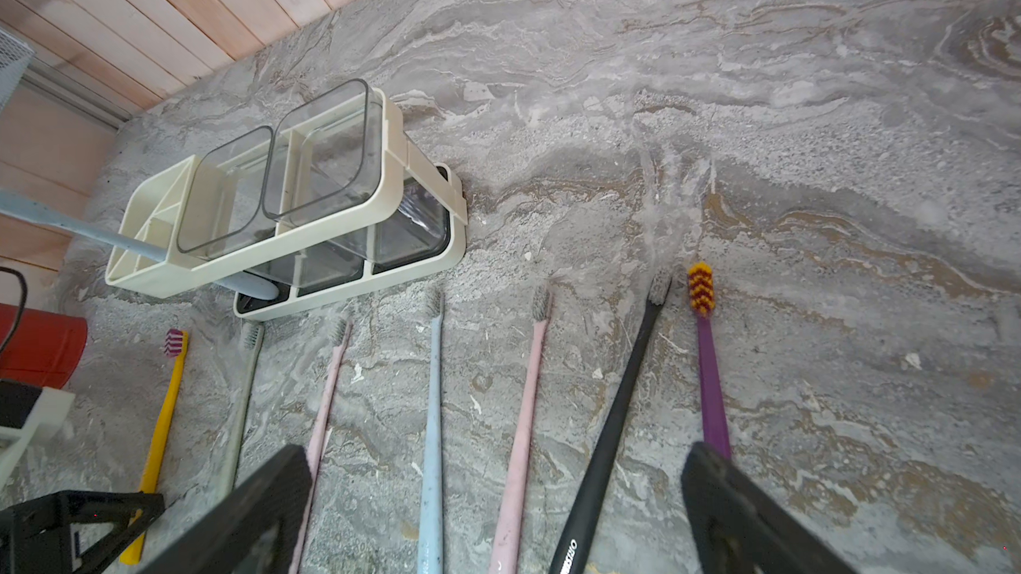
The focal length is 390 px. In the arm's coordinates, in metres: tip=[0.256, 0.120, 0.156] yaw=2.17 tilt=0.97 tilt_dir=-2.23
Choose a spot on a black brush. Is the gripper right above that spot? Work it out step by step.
Black brush: pixel (621, 415)
Where the gripper would land: (606, 454)
Error right in the picture: about 0.010 m
Error up in the picture: about 0.018 m
Picture right, in the arm's axes = (cos(yaw), sin(yaw)) = (cos(2.17), sin(2.17)) = (-0.564, 0.826)
Picture up, in the arm's axes = (-sin(yaw), cos(yaw)) = (-0.826, -0.564)
Move = error right * picture right + error up * picture up = 0.010 * (-0.564, 0.826) + 0.018 * (-0.826, -0.564) = (-0.021, -0.002) m
New position = tip + move = (0.256, 0.120) + (-0.021, -0.002) = (0.235, 0.118) m
Length of the move = sqrt((-0.021)^2 + (-0.002)^2) = 0.021 m
Lined up (within 0.02 m)? 0.021 >= 0.02, so no
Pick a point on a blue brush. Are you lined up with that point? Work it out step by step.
Blue brush: pixel (433, 415)
Where the gripper would land: (606, 454)
Error right in the picture: about -0.111 m
Error up in the picture: about 0.020 m
Picture right, in the arm's axes = (cos(yaw), sin(yaw)) = (cos(2.17), sin(2.17)) = (-0.564, 0.826)
Picture up, in the arm's axes = (-sin(yaw), cos(yaw)) = (-0.826, -0.564)
Move = error right * picture right + error up * picture up = -0.111 * (-0.564, 0.826) + 0.020 * (-0.826, -0.564) = (0.046, -0.103) m
New position = tip + move = (0.256, 0.120) + (0.046, -0.103) = (0.302, 0.017) m
Length of the move = sqrt(0.046^2 + (-0.103)^2) = 0.113 m
Lined up (within 0.02 m)? 0.113 >= 0.02, so no
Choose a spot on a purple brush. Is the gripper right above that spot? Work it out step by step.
Purple brush: pixel (710, 385)
Where the gripper would land: (606, 454)
Error right in the picture: about 0.057 m
Error up in the picture: about 0.031 m
Picture right, in the arm's axes = (cos(yaw), sin(yaw)) = (cos(2.17), sin(2.17)) = (-0.564, 0.826)
Picture up, in the arm's axes = (-sin(yaw), cos(yaw)) = (-0.826, -0.564)
Move = error right * picture right + error up * picture up = 0.057 * (-0.564, 0.826) + 0.031 * (-0.826, -0.564) = (-0.058, 0.030) m
New position = tip + move = (0.256, 0.120) + (-0.058, 0.030) = (0.198, 0.150) m
Length of the move = sqrt((-0.058)^2 + 0.030^2) = 0.065 m
Lined up (within 0.02 m)? 0.065 >= 0.02, so no
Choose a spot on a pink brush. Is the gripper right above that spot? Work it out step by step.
Pink brush: pixel (325, 409)
Where the gripper would land: (606, 454)
Error right in the picture: about -0.207 m
Error up in the picture: about 0.025 m
Picture right, in the arm's axes = (cos(yaw), sin(yaw)) = (cos(2.17), sin(2.17)) = (-0.564, 0.826)
Picture up, in the arm's axes = (-sin(yaw), cos(yaw)) = (-0.826, -0.564)
Move = error right * picture right + error up * picture up = -0.207 * (-0.564, 0.826) + 0.025 * (-0.826, -0.564) = (0.096, -0.185) m
New position = tip + move = (0.256, 0.120) + (0.096, -0.185) = (0.352, -0.065) m
Length of the move = sqrt(0.096^2 + (-0.185)^2) = 0.208 m
Lined up (within 0.02 m)? 0.208 >= 0.02, so no
